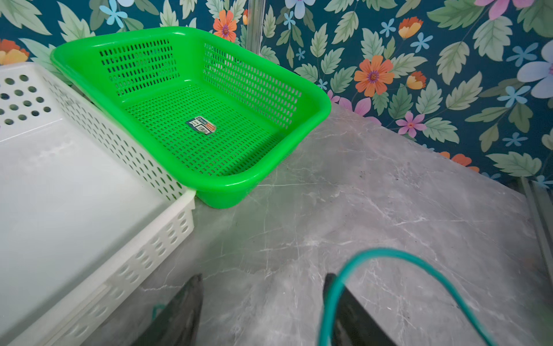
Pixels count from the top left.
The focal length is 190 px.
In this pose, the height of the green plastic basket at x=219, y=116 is 101 millimetres.
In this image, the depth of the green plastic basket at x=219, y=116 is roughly 399 millimetres.
